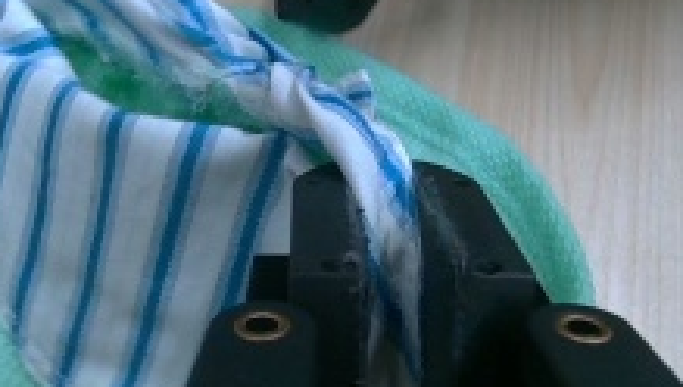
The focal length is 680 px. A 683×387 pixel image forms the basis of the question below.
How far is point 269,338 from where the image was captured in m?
0.068

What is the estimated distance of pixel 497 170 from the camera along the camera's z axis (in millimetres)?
193

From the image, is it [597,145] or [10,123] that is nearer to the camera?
[10,123]

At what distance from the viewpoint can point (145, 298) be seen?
0.439 feet

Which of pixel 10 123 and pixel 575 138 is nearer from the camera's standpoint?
pixel 10 123

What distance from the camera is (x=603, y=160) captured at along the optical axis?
20.2 centimetres

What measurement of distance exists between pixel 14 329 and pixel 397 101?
120 millimetres

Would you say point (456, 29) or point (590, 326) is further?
point (456, 29)

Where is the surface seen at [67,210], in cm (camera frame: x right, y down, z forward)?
(-5.7, 0.4, 13.8)

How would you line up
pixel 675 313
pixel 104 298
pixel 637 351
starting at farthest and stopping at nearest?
pixel 675 313, pixel 104 298, pixel 637 351

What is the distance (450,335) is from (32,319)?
11.4 centimetres

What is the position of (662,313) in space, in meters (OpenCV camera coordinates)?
(0.084, 0.031, 0.180)

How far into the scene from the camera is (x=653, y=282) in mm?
184

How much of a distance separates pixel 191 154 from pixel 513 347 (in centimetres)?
6.4

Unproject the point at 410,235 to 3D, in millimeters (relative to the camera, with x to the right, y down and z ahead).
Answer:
(9, 6, 91)

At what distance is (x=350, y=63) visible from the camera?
0.691ft

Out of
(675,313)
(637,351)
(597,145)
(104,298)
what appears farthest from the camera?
(597,145)

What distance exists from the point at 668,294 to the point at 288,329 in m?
0.146

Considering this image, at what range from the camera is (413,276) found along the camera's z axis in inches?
3.49

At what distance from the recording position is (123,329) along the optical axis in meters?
0.139

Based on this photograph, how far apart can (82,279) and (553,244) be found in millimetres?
119

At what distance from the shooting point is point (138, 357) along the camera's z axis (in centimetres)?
14.2

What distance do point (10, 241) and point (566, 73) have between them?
16.9 centimetres
